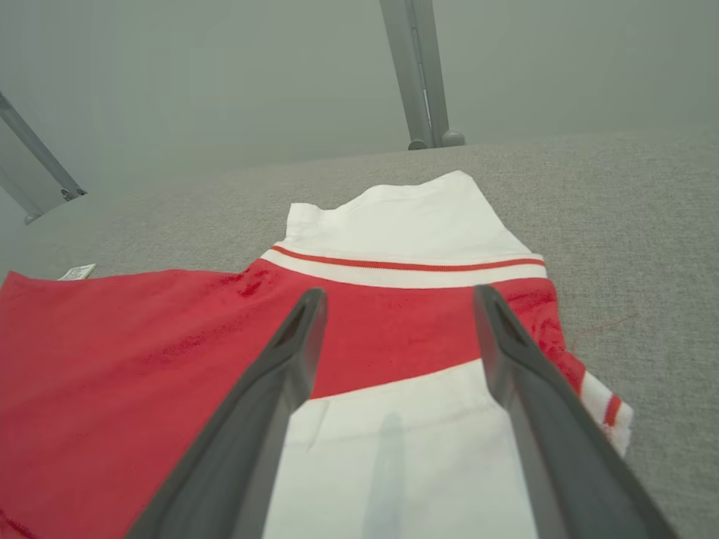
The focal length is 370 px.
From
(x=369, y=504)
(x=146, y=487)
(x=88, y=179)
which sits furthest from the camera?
(x=88, y=179)

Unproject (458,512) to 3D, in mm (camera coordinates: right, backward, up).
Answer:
(32, -117, -79)

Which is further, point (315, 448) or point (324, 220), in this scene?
point (324, 220)

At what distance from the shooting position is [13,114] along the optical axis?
93.8cm

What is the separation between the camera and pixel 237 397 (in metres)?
0.07

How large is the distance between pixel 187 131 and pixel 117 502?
80.0 cm

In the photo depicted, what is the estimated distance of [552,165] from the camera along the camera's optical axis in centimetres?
25.9

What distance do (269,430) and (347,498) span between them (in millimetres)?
80

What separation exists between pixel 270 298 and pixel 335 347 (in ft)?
0.18

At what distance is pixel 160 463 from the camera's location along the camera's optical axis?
0.539ft

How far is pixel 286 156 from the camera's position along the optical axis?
0.77 m

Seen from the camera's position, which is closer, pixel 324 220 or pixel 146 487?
pixel 146 487

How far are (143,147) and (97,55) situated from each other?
0.656 ft

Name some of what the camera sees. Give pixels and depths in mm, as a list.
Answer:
- folded-in sleeve [401, 449]: 135 mm

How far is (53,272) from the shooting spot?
1.159ft

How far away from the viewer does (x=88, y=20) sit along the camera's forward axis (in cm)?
69.7

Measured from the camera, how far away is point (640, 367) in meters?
0.14

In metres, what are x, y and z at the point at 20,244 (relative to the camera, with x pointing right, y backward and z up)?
(-0.405, -0.458, 0.030)
